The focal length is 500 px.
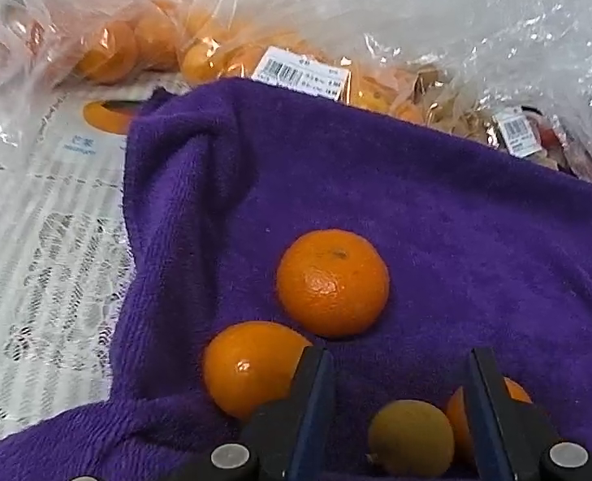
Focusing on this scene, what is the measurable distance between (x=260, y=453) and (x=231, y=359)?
0.063 m

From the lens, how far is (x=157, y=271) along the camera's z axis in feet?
0.499

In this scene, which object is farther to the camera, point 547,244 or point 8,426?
point 547,244

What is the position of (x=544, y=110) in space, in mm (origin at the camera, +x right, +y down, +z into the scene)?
(178, -97, 323)

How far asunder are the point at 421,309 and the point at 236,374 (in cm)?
10.1

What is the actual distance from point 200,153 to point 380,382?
114 mm

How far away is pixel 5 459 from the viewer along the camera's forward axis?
0.102 metres

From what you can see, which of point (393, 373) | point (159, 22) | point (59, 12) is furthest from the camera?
point (159, 22)

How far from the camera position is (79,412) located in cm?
10.8

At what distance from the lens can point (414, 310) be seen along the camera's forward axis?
20.9cm

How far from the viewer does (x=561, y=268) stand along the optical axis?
25.8 centimetres

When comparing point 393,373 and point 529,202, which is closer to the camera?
point 393,373

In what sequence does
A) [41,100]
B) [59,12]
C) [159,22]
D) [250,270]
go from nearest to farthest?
[250,270]
[59,12]
[41,100]
[159,22]

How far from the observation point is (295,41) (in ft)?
1.038

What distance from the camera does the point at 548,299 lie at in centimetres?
23.7

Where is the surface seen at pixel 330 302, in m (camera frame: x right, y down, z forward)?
(0.012, 0.022, 0.175)

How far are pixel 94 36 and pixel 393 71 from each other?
0.197 m

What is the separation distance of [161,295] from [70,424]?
0.170 feet

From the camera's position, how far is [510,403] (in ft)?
0.285

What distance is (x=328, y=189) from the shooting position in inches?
10.26

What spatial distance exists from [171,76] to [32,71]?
11.0 cm

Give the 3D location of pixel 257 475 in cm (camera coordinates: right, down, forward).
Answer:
(-0.8, 3.9, 7.8)

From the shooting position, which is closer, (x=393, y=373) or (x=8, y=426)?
(x=8, y=426)
